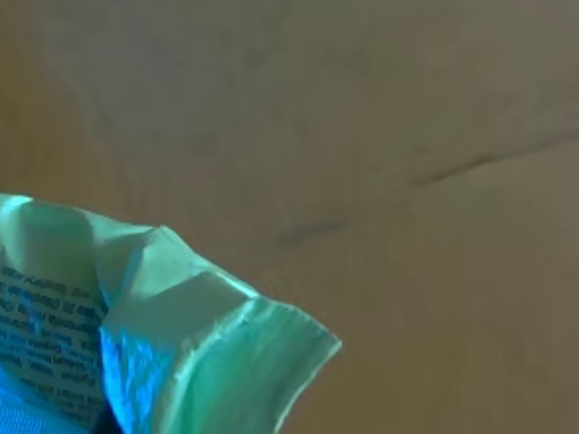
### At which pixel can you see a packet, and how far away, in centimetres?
x=48, y=336, 9.6 cm

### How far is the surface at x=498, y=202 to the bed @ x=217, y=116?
no bed visible

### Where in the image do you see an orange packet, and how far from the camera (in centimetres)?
orange packet not found

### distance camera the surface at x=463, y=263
26.9 cm

